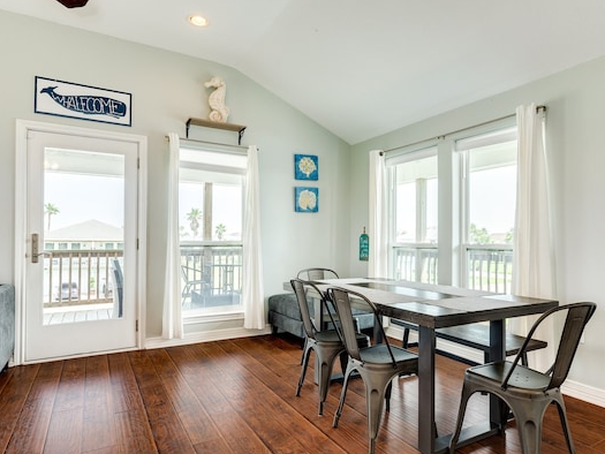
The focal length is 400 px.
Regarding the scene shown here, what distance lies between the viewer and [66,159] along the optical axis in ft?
12.4

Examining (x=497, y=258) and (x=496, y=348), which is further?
(x=497, y=258)

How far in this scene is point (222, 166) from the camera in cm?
447

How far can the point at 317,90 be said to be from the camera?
171 inches

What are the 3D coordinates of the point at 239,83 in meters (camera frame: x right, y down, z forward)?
(-0.71, -1.62, 4.56)

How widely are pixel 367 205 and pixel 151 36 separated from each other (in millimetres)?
2889

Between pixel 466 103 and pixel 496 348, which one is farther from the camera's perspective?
pixel 466 103

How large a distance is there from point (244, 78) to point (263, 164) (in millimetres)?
977

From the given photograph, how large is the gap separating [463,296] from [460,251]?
51.8 inches

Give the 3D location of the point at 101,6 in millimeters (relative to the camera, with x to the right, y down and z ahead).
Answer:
(-1692, -1871, 3521)

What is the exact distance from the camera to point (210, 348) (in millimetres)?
4056

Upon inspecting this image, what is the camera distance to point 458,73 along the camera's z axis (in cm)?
328

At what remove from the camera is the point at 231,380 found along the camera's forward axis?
3.12 meters

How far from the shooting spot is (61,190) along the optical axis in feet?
12.3

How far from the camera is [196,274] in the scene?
4.35 m

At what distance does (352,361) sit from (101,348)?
2.72 metres

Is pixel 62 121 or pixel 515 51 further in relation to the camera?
pixel 62 121

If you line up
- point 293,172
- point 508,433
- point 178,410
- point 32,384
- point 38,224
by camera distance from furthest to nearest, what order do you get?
point 293,172
point 38,224
point 32,384
point 178,410
point 508,433

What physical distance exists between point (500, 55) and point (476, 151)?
2.97ft

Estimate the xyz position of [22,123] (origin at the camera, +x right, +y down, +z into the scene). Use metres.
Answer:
(-2.42, -0.89, 3.63)

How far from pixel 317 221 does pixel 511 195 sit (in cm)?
234

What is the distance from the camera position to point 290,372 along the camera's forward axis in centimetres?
328

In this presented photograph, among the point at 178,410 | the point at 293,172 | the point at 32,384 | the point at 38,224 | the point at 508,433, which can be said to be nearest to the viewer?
the point at 508,433
